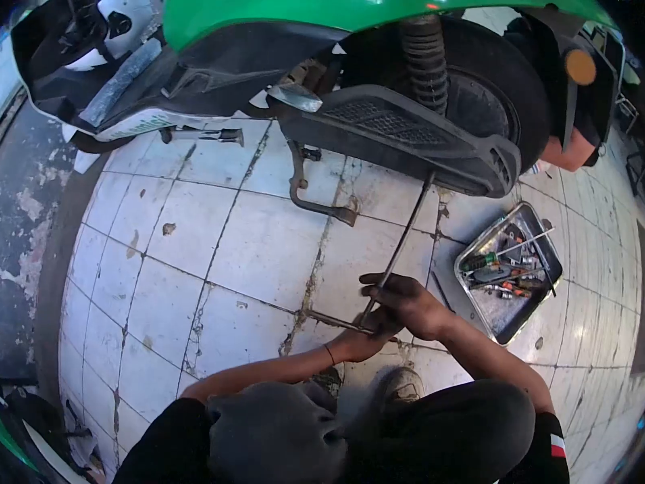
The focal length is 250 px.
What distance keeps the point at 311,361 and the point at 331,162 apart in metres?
0.56

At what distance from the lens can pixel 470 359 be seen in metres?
0.28

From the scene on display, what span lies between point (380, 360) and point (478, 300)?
12.50 inches

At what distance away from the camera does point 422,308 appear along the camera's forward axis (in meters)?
0.32

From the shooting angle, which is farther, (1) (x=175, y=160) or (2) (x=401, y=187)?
(1) (x=175, y=160)

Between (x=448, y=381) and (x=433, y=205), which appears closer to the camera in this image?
(x=448, y=381)

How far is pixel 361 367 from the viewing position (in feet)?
1.83

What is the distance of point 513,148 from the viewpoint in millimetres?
300

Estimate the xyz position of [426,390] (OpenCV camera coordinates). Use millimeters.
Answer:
(272, 375, 510)

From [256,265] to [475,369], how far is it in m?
0.58

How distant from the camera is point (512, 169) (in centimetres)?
33.7

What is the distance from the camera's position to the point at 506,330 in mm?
517

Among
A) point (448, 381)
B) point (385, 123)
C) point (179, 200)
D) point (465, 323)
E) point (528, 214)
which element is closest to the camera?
point (465, 323)

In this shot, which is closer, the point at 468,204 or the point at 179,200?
the point at 468,204

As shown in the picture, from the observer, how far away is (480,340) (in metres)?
0.28

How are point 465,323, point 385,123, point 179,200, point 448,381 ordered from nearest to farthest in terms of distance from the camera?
point 465,323, point 385,123, point 448,381, point 179,200

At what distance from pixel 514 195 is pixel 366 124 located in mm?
660

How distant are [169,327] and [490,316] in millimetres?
952

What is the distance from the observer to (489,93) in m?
0.30

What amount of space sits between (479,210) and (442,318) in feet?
1.65

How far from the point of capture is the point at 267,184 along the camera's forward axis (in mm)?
731

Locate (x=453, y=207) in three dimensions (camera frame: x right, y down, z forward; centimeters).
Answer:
(38.8, -10.5, 65.6)

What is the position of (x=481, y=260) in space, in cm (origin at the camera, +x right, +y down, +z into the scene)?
(42.6, 4.4, 56.3)
